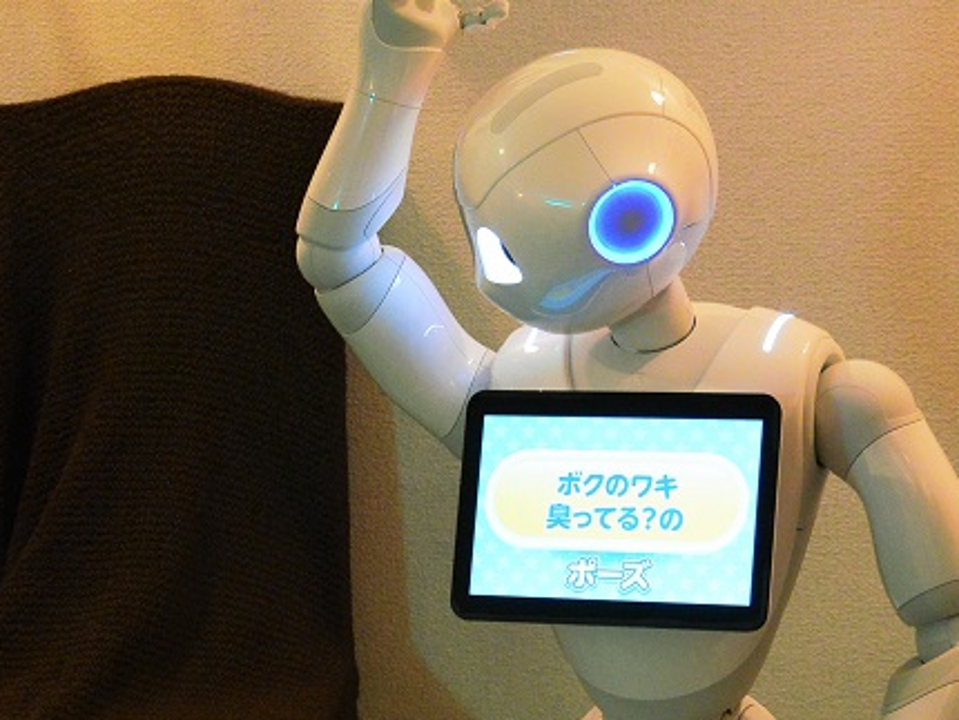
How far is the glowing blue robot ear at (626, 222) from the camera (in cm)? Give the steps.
Opposite edges: (587, 222), (676, 222)
Physical size ≈ 6.6 cm
Size in the image = 676 - 587 = 89 px
Focal length ≈ 3010 px
Depth = focal length * physical size / size in the image = 3010 * 6.6 / 89 = 223.2 cm
